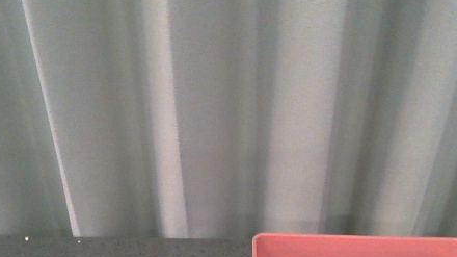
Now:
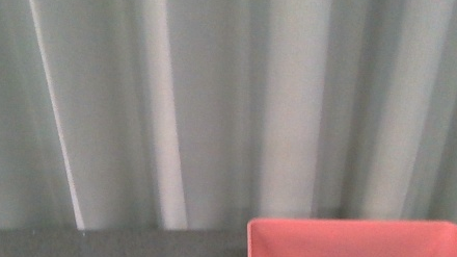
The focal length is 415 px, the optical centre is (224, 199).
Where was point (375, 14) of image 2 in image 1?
[393, 12]
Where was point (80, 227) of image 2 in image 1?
[75, 234]
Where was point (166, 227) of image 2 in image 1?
[166, 236]
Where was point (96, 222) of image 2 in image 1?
[91, 229]
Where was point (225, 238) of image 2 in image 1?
[228, 249]
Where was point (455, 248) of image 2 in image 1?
out of view
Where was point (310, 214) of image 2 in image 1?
[317, 226]
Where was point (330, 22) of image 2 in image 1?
[345, 21]
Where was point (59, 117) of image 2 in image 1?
[53, 119]
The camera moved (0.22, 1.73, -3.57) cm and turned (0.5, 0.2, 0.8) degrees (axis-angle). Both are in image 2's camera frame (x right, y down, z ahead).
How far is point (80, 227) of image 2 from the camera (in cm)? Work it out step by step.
In image 1: (75, 234)
Lens distortion: small
Without the rotation = (75, 234) rotated by (-0.5, -0.2, -0.8) degrees = (74, 240)
Shift in y = 240 - 227 = 13 px
Pixels from centre = 240 - 199 = 41 px
Depth = (focal length * move down - pixels from centre * move ahead) / shift = (415 * 1.73 - 41 * (-3.57)) / 13 = (717.95 - (-146.37)) / 13 = 864.32 / 13 = 66.5 cm
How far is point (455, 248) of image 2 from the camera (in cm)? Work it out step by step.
In image 1: out of view, so can't triangulate
Depth ~ 47.3 cm
